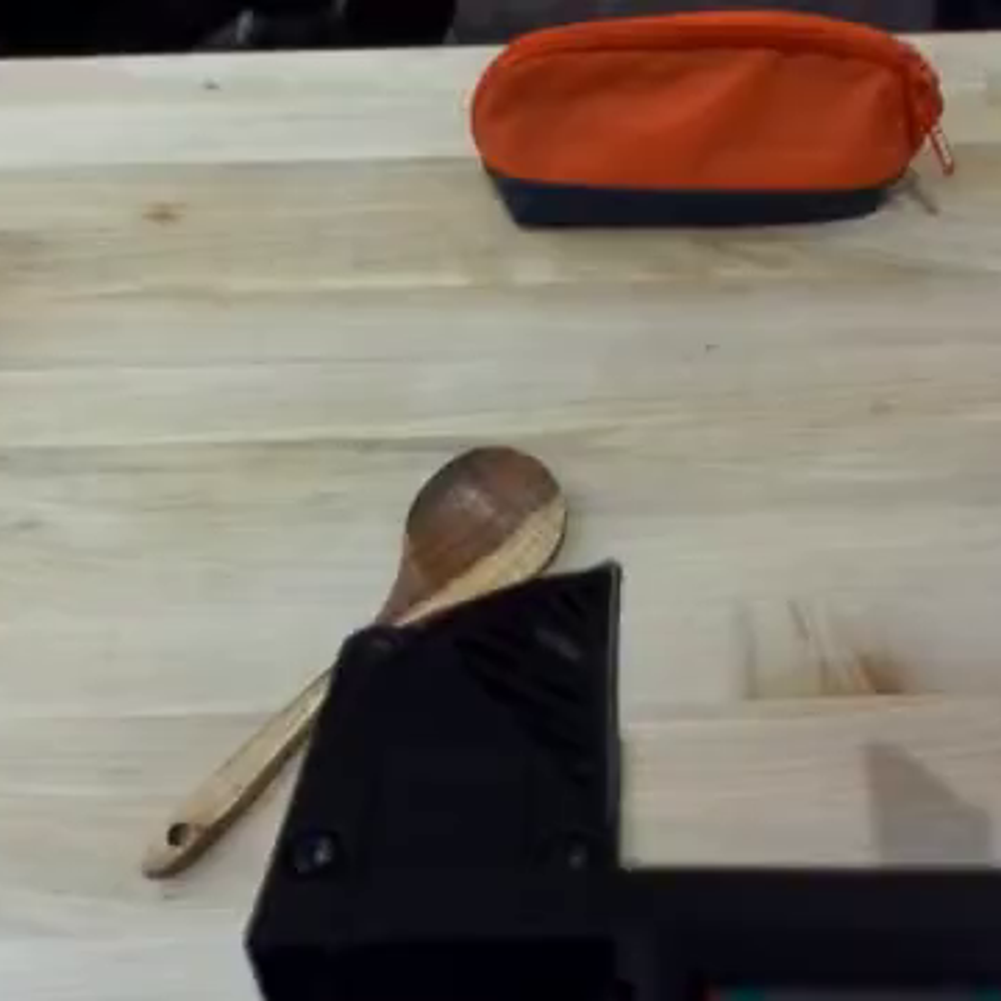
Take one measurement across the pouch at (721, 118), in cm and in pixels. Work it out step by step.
Real size ≈ 23.5 cm
Endpoints: (474, 118), (938, 118)
Size in the image = 938 − 474 = 464 px
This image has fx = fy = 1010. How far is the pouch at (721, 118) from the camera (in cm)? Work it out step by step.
Depth = focal length × real size / size in the image = 1010 × 23.5 / 464 = 51.2 cm
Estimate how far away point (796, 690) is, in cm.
45.3
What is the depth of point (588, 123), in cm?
51.4
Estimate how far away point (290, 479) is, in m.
0.500
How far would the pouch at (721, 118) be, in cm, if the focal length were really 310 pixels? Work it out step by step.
Depth = focal length × real size / size in the image = 310 × 23.5 / 464 = 15.7 cm
